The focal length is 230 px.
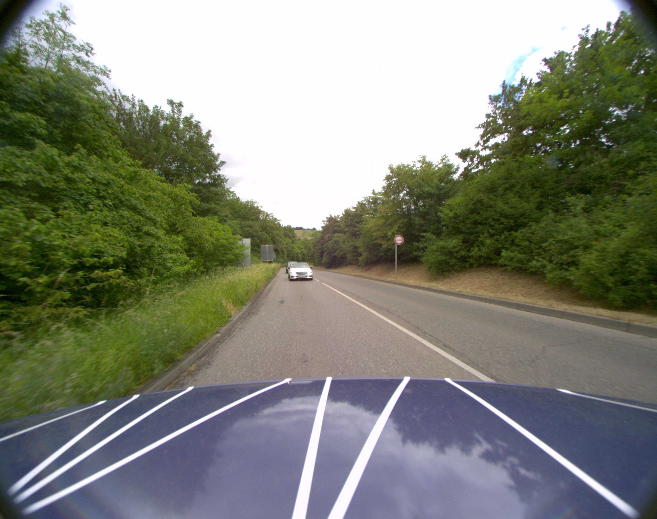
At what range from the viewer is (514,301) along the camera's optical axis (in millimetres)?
7541

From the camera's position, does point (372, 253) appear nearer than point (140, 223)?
No

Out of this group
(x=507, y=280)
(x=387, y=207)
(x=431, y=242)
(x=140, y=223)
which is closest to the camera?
(x=140, y=223)

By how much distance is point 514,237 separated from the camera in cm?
879

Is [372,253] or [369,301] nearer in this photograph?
[369,301]

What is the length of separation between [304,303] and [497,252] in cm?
850

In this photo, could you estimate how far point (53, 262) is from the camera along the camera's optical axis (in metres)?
3.43

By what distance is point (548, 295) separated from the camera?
7262 millimetres

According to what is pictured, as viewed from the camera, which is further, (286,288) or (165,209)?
(286,288)

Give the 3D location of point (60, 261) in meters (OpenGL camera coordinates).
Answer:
(-3.78, 0.01, -3.24)

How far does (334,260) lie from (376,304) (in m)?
32.8

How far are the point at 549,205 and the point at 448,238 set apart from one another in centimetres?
422

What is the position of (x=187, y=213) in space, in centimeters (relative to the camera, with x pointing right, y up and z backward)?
(-607, 208, -982)

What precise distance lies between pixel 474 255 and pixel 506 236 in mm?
1635

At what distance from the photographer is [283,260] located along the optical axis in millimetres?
71218

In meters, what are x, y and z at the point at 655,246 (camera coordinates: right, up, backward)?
(7.71, 0.35, -5.46)

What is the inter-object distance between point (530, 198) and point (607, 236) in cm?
326

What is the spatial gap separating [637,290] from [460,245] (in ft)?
21.8

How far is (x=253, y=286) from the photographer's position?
377 inches

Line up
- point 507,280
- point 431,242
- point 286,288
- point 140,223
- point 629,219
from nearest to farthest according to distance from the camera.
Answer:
point 140,223, point 629,219, point 507,280, point 431,242, point 286,288

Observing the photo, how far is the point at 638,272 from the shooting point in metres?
4.83

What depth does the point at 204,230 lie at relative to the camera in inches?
446

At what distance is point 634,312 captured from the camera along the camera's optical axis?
517 centimetres
